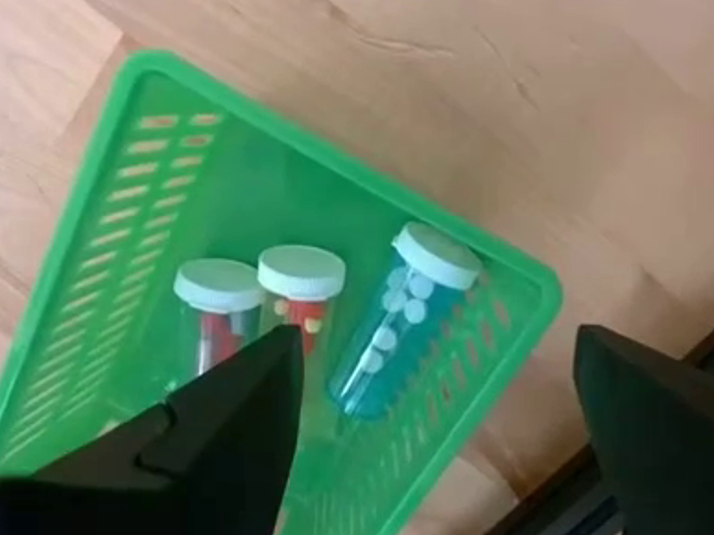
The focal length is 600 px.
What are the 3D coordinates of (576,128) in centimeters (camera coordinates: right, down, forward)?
(6.7, -4.2, 17.7)

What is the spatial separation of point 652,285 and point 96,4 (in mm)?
195

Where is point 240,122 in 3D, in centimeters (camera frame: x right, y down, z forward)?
(-3.6, -4.5, 18.7)

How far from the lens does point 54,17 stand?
0.615 ft

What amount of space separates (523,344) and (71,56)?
0.532ft

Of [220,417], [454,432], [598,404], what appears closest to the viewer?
[220,417]

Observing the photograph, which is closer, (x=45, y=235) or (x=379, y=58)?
(x=379, y=58)

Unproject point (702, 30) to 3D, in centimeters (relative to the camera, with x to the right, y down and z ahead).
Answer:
(9.9, -6.8, 16.3)

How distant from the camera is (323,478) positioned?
22.7 centimetres

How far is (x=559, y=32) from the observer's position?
16.9cm

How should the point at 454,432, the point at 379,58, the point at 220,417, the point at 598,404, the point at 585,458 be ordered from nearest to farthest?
the point at 220,417
the point at 598,404
the point at 454,432
the point at 379,58
the point at 585,458

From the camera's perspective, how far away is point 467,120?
0.592 feet

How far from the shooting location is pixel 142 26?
0.185 meters

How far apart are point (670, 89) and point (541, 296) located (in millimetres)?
83

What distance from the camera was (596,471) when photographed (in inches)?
7.91

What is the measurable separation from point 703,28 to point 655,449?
138 mm

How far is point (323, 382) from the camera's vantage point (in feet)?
0.696

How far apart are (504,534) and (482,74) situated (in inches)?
6.39

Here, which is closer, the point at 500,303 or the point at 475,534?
the point at 500,303

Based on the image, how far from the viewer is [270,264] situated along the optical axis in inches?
7.12

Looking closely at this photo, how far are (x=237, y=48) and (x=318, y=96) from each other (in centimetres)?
2.8

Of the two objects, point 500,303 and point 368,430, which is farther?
point 368,430

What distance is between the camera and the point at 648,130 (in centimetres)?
17.4
